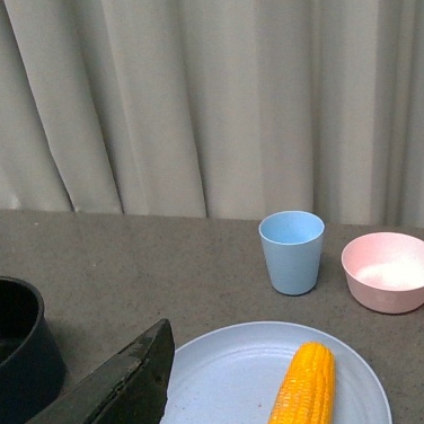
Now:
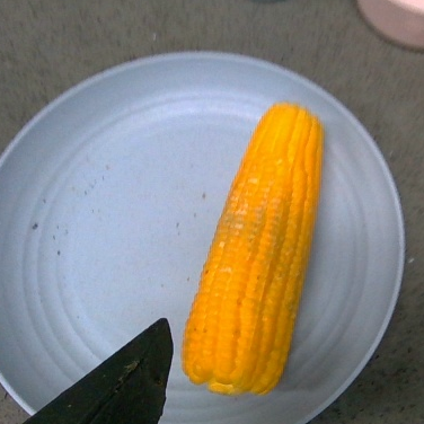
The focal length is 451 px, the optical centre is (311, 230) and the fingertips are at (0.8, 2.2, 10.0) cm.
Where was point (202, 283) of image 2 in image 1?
out of view
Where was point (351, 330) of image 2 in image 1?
out of view
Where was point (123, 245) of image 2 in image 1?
out of view
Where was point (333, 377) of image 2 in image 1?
out of view
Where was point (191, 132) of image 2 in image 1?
[251, 369]
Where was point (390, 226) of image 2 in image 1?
[382, 412]
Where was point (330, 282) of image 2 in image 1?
out of view
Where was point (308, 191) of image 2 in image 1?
[326, 387]
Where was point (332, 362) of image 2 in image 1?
out of view
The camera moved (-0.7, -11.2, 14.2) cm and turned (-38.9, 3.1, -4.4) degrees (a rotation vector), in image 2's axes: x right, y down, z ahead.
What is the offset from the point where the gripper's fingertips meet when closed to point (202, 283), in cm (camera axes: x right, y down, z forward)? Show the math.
In image 1: out of view, so can't triangulate
Estimated depth ~ 20.9 cm
Right of the camera = (x - centre x) * depth / focal length = (202 - 311) * 20.9 / 451 = -5.1 cm
Down from the camera = (y - centre y) * depth / focal length = (283 - 230) * 20.9 / 451 = 2.5 cm
From the fingertips = (right, down, depth) - fingertips = (-5.1, 2.5, 20.9) - (0.8, 2.2, 10.0) = (-5.9, 0.3, 10.9) cm
Between the fingers? no
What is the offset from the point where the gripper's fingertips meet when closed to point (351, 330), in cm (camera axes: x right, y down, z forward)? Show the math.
In image 1: out of view, so can't triangulate
Estimated depth ~ 23.5 cm
Right of the camera = (x - centre x) * depth / focal length = (351 - 311) * 23.5 / 451 = 2.1 cm
Down from the camera = (y - centre y) * depth / focal length = (330 - 230) * 23.5 / 451 = 5.2 cm
From the fingertips = (right, down, depth) - fingertips = (2.1, 5.2, 23.5) - (0.8, 2.2, 10.0) = (1.3, 3.0, 13.5) cm
Between the fingers? no
